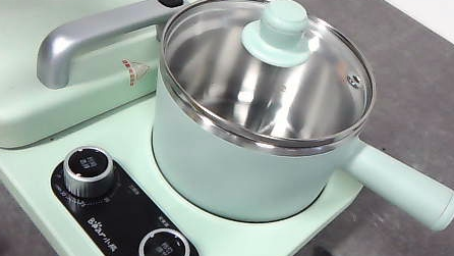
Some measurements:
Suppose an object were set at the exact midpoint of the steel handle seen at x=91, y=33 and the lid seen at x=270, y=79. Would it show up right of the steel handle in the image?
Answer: yes
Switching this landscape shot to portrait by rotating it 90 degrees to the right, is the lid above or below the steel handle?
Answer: below
